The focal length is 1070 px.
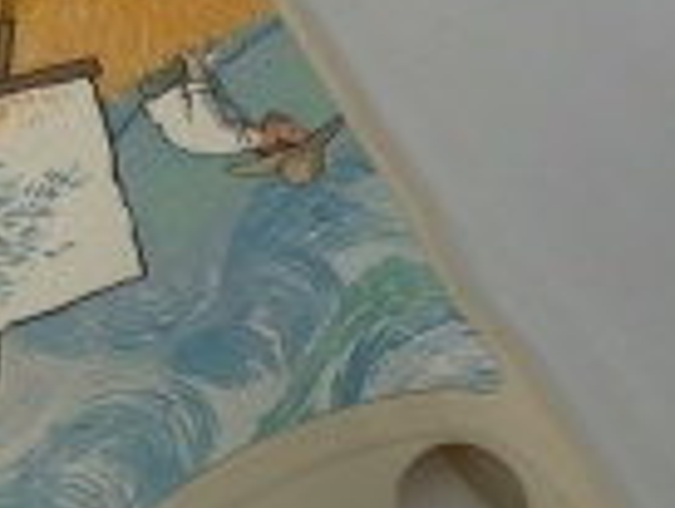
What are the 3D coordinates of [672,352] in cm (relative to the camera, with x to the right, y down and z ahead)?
(5.2, 1.5, 17.4)

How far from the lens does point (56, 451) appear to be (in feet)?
0.473

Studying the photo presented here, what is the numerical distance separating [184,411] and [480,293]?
5.4 cm

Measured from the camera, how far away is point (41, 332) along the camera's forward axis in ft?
0.493

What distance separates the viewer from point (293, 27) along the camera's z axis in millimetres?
177

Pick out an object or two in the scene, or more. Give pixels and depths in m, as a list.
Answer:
- phone case [219,357]: 0.151 m

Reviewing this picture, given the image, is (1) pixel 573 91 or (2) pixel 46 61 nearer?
(2) pixel 46 61

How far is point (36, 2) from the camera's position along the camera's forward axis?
6.82 inches

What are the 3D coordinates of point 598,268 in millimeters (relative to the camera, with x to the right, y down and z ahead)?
(42, 2, 179)

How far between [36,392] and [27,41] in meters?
0.059

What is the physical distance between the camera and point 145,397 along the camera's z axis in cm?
14.8

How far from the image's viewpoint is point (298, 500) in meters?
0.145

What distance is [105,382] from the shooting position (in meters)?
0.148

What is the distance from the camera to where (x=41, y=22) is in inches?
6.74

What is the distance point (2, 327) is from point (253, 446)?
0.040 metres

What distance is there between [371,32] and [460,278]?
49 mm
